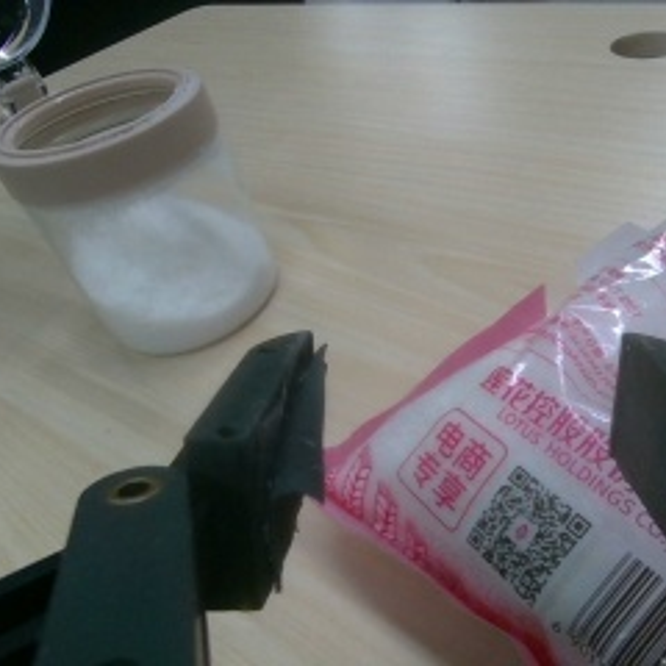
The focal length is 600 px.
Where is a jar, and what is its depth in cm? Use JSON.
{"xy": [109, 159], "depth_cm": 19.1}
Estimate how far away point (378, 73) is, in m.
0.439
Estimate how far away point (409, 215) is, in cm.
29.9
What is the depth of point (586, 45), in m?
0.414
